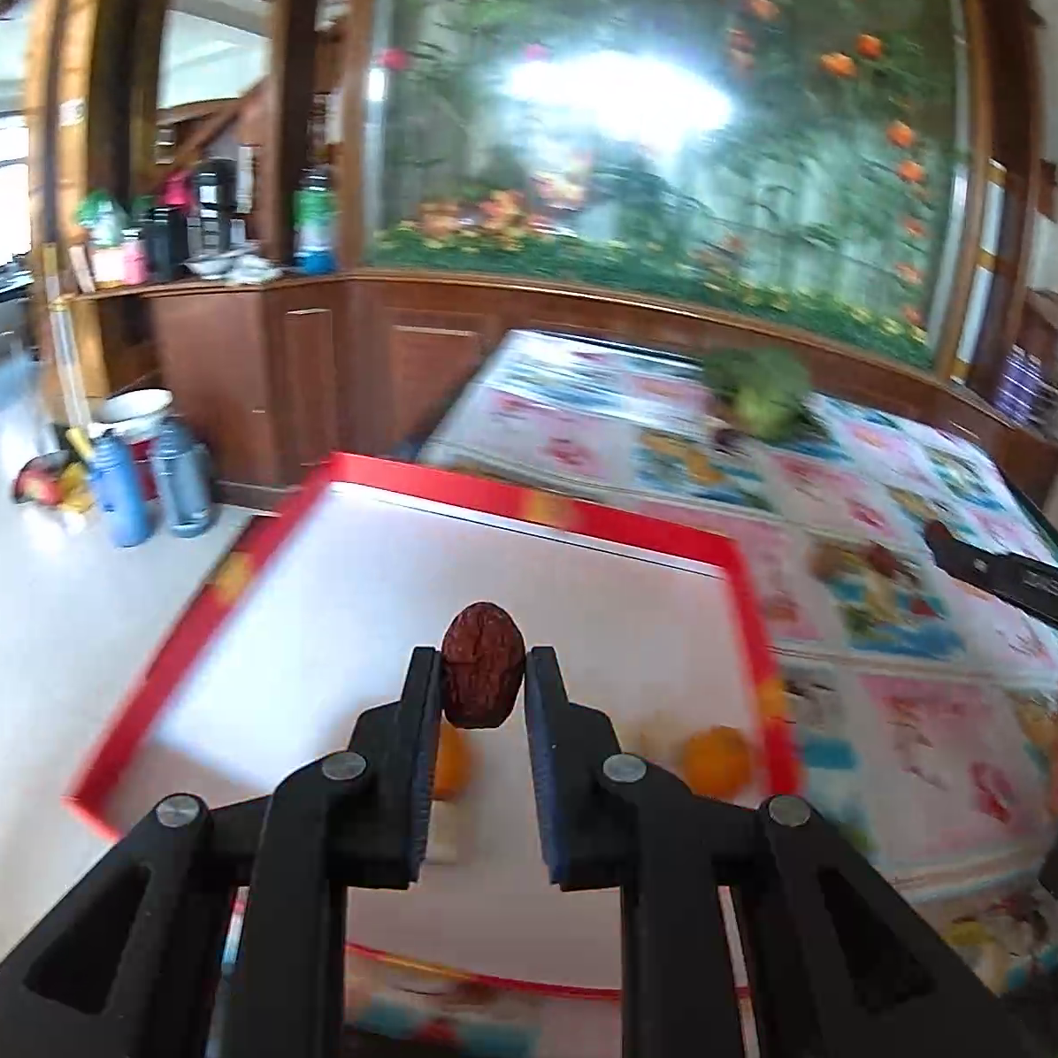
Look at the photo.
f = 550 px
Suppose the picture is spun 180°: on which side of the orange fruit seen at (717, 770) does the brown round fruit seen at (482, 649) land, left or right? Answer: right
If the orange fruit seen at (717, 770) were shoved straight away from the brown round fruit seen at (482, 649), which way would it slide in the camera's view, right or left? Answer: right
Comparing closeness to the camera, which of these claims is accurate: the brown round fruit seen at (482, 649) is nearer or the orange fruit seen at (717, 770) is nearer? Answer: the brown round fruit is nearer
